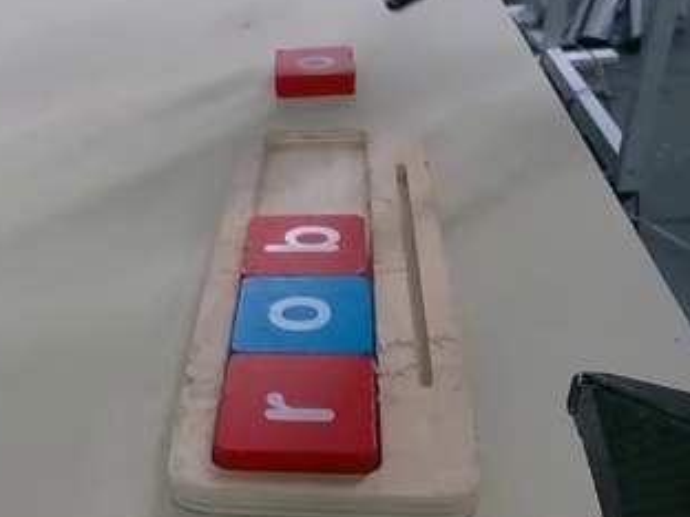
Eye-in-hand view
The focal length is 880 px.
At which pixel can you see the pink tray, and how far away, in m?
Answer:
Pink tray not visible.
So is the tray seen at column 447, row 473 further from the camera than 0.39 m, would you say? Reply YES or NO.
Answer:
NO.
Tell me the distance from the viewpoint to the point at column 680, row 458. In m, please.
Answer:
0.084 m.
